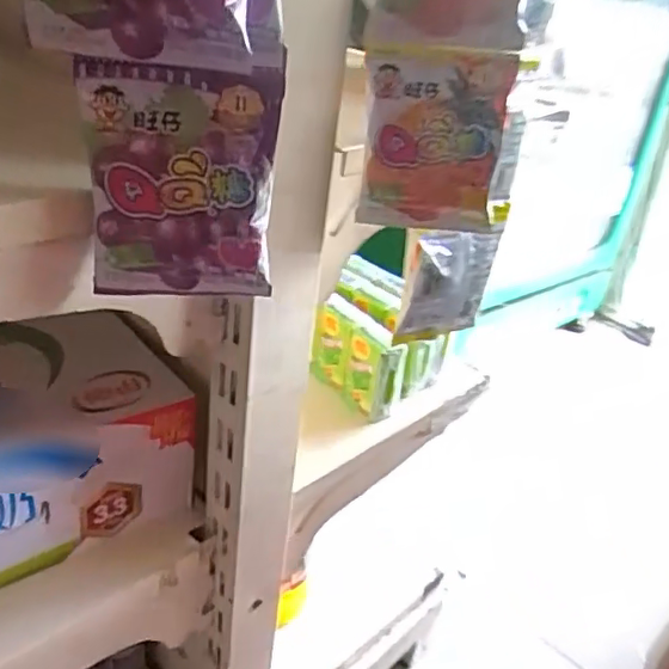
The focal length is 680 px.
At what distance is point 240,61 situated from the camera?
28.7 cm

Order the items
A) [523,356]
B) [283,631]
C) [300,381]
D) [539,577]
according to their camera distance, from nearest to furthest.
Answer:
[300,381], [283,631], [539,577], [523,356]

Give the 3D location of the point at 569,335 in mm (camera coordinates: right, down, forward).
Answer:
(716, 2, 2073)

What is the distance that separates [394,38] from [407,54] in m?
0.012

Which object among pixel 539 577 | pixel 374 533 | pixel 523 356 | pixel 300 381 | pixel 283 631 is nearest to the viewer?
pixel 300 381

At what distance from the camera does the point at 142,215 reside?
329mm

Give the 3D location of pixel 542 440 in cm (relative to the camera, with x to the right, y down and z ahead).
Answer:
(55.9, 28.3, 182.2)

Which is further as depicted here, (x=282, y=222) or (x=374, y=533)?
(x=374, y=533)

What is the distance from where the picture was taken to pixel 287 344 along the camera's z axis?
0.455 metres

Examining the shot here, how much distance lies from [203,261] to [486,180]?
0.190 m

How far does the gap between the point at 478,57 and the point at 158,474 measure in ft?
1.229

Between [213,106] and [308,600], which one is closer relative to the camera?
[213,106]

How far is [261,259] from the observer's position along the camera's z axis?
0.346 meters

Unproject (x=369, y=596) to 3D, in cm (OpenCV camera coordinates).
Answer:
(5.0, 37.2, 96.4)

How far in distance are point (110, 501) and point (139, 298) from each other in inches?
8.31

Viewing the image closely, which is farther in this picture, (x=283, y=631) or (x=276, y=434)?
(x=283, y=631)

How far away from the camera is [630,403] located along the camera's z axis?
2.060 meters

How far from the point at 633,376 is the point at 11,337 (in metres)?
1.949

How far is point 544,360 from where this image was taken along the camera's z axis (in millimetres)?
1977

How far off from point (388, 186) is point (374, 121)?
0.043 meters

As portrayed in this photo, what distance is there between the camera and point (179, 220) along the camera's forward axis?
0.332 metres

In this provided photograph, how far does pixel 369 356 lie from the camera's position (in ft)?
2.211

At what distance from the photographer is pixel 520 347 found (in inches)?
74.28
